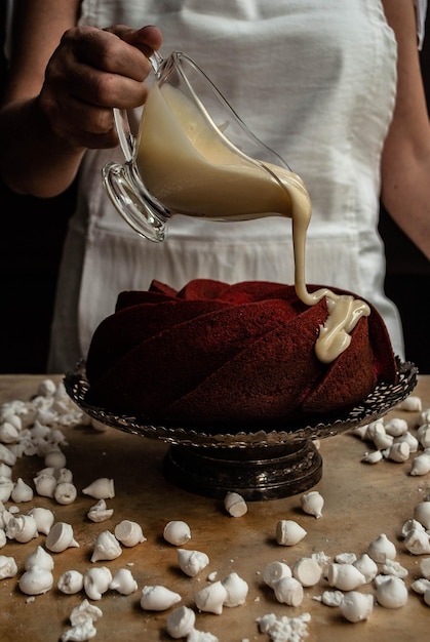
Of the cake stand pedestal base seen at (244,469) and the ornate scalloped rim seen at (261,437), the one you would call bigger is the ornate scalloped rim.
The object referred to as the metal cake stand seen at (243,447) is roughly twenty-seven centimetres long.
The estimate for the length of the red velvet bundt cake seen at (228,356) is twenty-four centimetres.
